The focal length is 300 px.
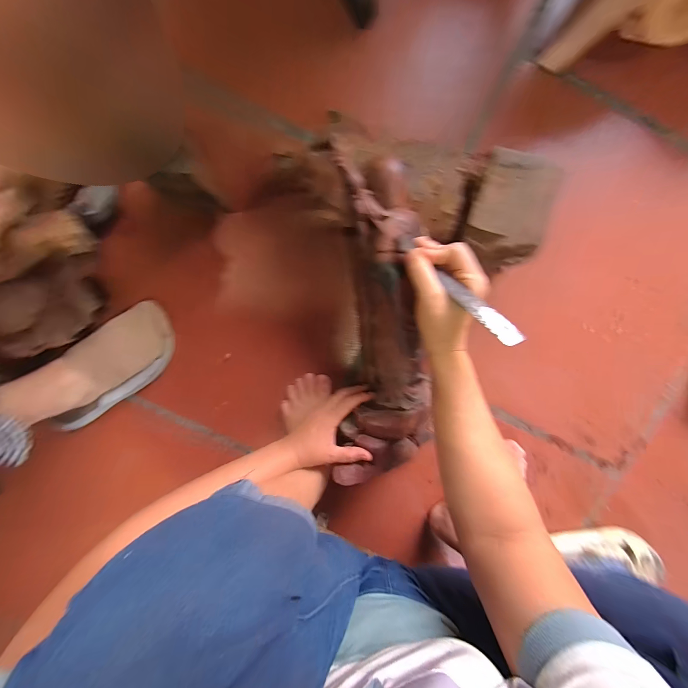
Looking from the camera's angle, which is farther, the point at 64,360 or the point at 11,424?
the point at 64,360

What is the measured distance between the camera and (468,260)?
0.293 meters

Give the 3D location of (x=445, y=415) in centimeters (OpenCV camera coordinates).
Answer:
(10.7, 7.5, 31.7)

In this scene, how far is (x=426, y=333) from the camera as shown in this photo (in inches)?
12.38

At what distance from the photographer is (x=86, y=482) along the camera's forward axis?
0.545 metres

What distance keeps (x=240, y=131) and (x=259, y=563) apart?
0.512 metres

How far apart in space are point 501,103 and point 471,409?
485 mm

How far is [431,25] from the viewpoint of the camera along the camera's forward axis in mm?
491

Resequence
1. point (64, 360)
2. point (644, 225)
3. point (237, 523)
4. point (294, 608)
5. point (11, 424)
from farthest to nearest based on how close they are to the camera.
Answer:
point (644, 225), point (64, 360), point (11, 424), point (237, 523), point (294, 608)

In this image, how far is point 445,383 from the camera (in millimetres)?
314

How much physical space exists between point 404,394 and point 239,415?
0.293 metres

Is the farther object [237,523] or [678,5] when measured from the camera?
[678,5]

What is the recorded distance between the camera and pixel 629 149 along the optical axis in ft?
1.497

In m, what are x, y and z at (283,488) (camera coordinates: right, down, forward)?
(-0.078, 0.185, 0.383)

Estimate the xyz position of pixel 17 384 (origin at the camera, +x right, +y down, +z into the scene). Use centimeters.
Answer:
(-41.5, 5.1, 37.9)

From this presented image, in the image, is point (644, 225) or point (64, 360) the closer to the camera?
point (64, 360)

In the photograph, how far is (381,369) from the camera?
430 millimetres

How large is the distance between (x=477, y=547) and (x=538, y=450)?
32.7cm

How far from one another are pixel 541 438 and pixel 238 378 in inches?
21.20

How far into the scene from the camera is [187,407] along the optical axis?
51.6 centimetres

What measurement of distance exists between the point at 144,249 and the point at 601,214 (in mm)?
760

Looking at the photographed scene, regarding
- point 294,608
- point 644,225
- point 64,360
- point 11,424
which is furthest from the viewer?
point 644,225

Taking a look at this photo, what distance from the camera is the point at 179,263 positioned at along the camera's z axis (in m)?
0.480
